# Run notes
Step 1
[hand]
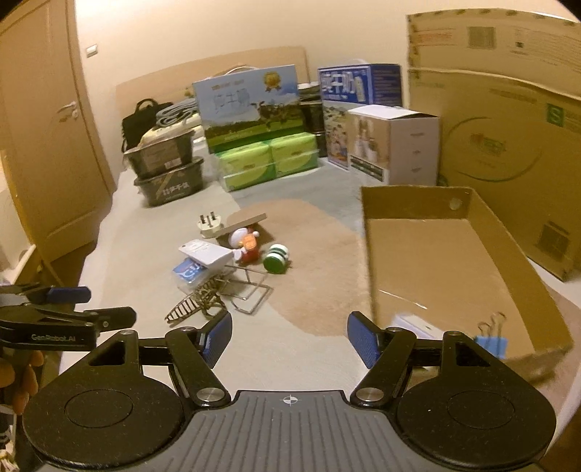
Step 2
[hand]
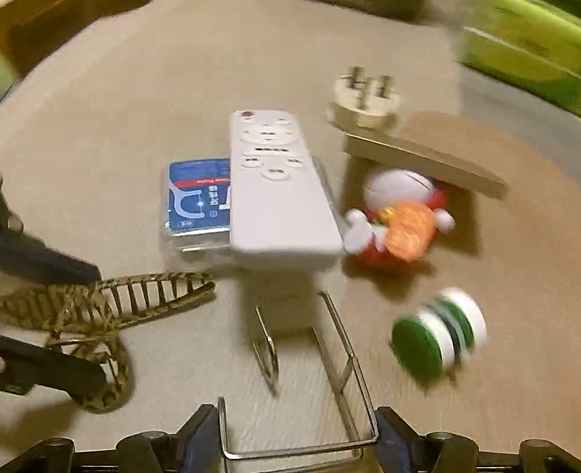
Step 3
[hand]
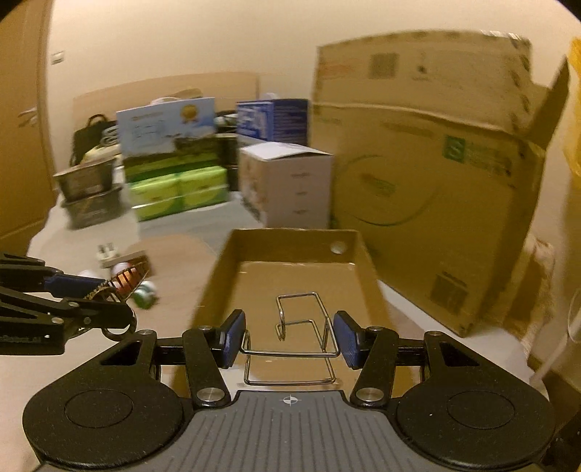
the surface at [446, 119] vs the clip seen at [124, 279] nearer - The surface at [446, 119]
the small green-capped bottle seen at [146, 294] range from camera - 35.6 centimetres
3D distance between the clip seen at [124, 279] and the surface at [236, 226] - 28.8 centimetres
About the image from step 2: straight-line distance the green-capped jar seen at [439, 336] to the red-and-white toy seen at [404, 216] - 5.5 centimetres
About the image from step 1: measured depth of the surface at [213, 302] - 34.9 centimetres
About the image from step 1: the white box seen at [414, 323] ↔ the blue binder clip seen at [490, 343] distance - 9.9 centimetres
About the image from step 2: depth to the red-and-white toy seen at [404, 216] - 18.5 centimetres
